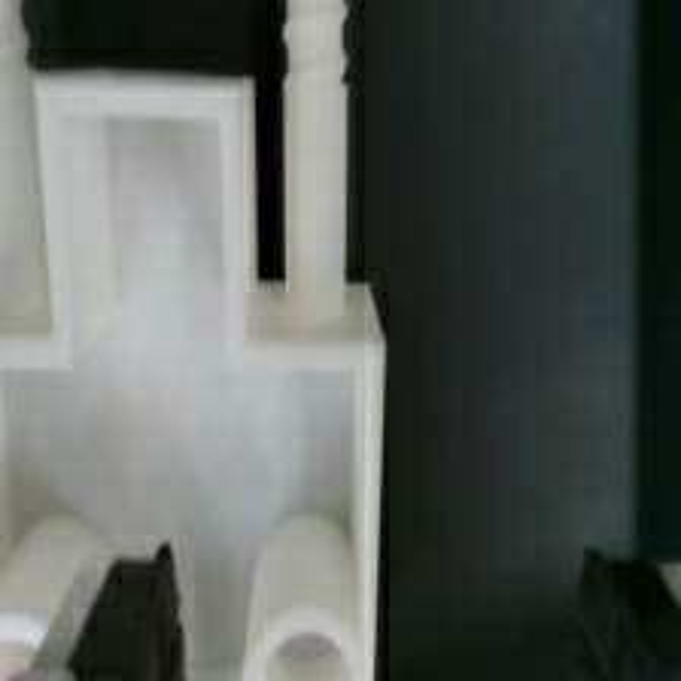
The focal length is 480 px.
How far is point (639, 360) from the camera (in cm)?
14.5
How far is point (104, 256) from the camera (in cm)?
11.9
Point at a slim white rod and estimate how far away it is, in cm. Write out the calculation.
Pixel: (314, 92)
Opposite edges: (287, 161), (345, 161)
Apparent size = 345 − 287 = 58 px
True size ≈ 1.3 cm
Depth = focal length × true size ÷ apparent size = 480 × 1.3 ÷ 58 = 10.8 cm
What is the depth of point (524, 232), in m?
0.135
